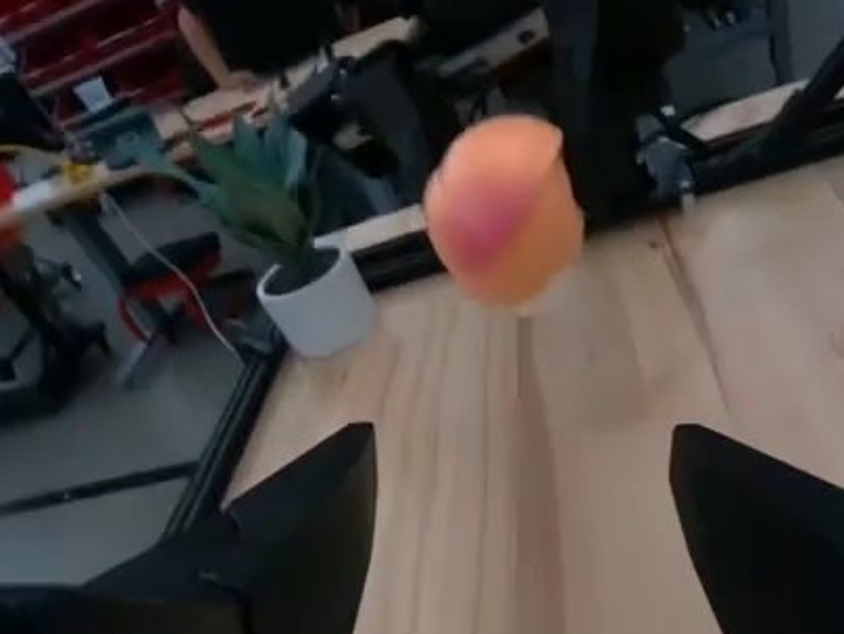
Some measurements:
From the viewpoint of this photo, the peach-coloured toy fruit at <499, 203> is 18.8 centimeters away.
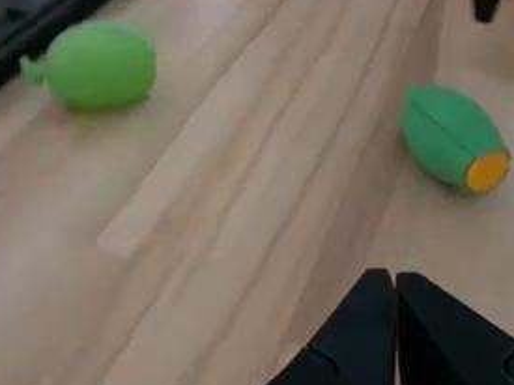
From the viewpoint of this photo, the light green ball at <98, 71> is 38.0 centimeters away.
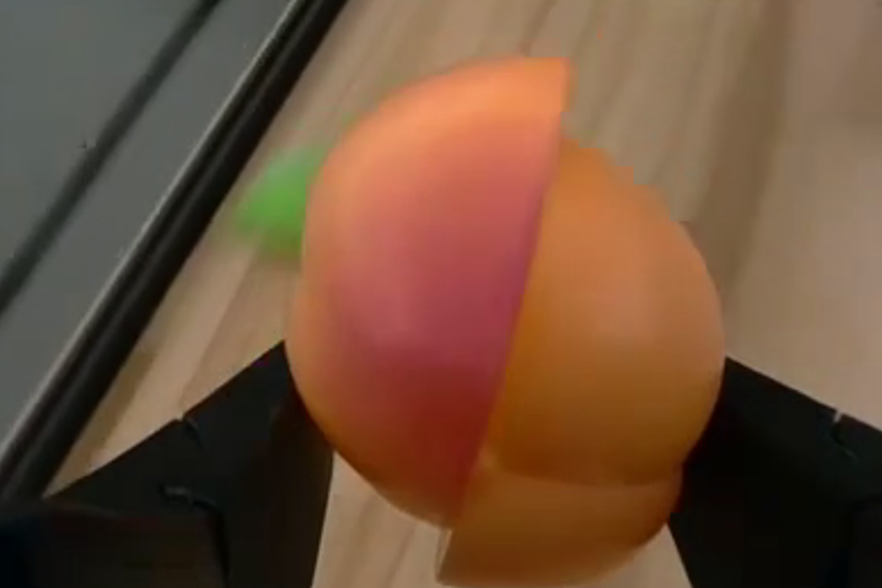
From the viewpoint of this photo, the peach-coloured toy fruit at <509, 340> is 7.2 centimeters away.
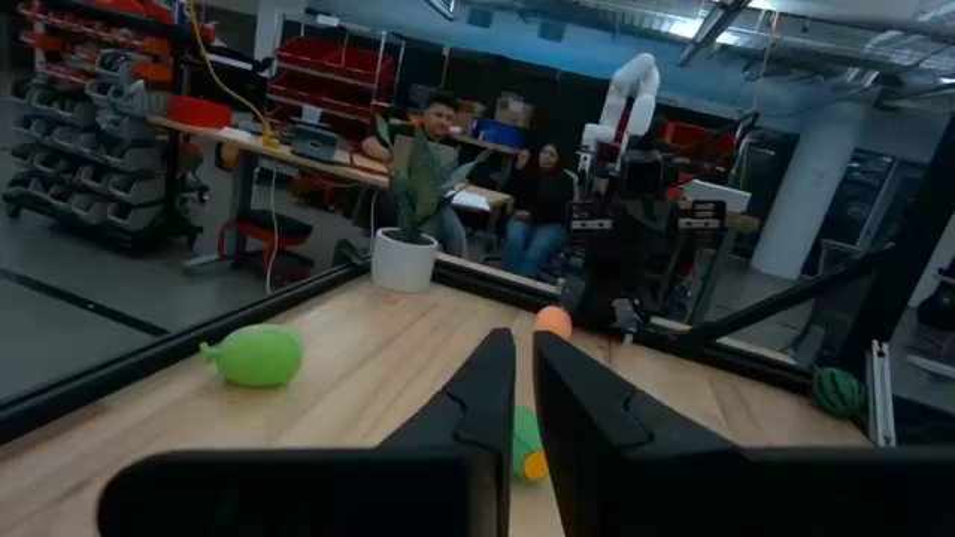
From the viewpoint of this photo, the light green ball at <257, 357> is 40.8 centimeters away.
